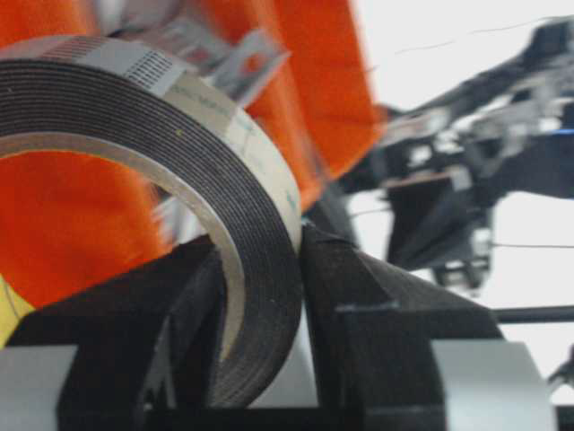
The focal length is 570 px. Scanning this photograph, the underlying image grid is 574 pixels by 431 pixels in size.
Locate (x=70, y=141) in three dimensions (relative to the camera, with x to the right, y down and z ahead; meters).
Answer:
(-0.041, -0.014, 0.115)

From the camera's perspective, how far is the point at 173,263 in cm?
12.1

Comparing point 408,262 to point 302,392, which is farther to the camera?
point 302,392

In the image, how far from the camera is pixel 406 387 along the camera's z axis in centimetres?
7.3

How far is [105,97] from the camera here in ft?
0.362

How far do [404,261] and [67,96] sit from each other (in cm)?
32.5

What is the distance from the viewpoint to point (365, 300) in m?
0.099

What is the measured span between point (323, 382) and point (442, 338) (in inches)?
1.71

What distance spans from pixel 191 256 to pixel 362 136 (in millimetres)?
258

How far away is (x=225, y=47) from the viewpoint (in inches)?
10.49

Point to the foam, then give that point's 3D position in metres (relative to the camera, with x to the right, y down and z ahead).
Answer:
[180,180], at (-0.020, -0.007, 0.120)

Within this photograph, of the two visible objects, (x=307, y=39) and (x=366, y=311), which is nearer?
(x=366, y=311)

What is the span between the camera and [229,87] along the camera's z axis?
0.251 metres

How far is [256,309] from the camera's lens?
0.457ft

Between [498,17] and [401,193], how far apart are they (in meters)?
0.603

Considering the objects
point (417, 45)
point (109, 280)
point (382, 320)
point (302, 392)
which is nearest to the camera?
point (382, 320)

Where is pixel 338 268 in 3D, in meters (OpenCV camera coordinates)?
(0.013, 0.011, 0.116)

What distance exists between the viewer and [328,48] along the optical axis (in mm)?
352
